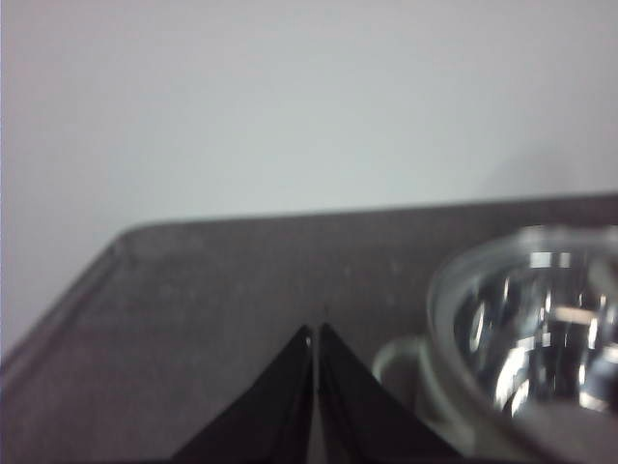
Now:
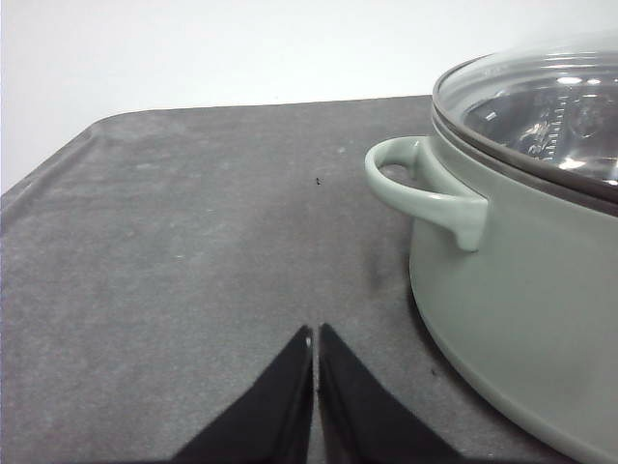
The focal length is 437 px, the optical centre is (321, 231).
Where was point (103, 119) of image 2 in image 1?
[126, 232]
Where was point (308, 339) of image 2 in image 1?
on the gripper
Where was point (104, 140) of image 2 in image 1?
[128, 259]
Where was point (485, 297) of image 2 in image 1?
out of view
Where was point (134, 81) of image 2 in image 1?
[157, 198]
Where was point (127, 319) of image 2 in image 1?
out of view
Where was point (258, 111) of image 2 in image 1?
[269, 223]
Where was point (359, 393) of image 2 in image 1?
on the gripper
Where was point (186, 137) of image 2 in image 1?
[204, 254]
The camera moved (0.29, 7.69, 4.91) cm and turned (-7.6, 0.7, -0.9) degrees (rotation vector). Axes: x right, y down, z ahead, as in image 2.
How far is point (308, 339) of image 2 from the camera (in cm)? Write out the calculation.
Same point in image 1: it moves with the camera, so can't triangulate
Depth ≈ 12.2 cm
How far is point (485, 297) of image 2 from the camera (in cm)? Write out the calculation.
Same point in image 1: out of view, so can't triangulate
Depth ≈ 19.2 cm
